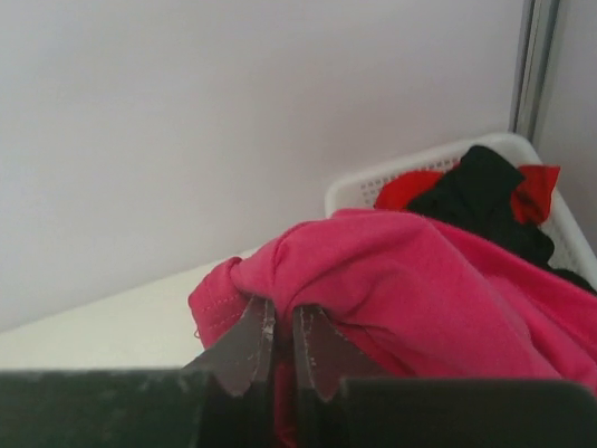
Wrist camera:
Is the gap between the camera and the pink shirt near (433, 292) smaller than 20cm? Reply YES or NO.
YES

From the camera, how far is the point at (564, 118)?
Approx. 50.8cm

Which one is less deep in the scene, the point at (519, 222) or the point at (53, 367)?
The point at (519, 222)

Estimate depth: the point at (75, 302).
Approx. 75.4cm

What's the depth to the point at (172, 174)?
Approx. 55.4cm

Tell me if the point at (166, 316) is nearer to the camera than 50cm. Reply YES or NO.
NO

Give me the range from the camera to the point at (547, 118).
Approx. 54.3cm

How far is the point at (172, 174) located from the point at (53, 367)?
Approx. 42.9cm

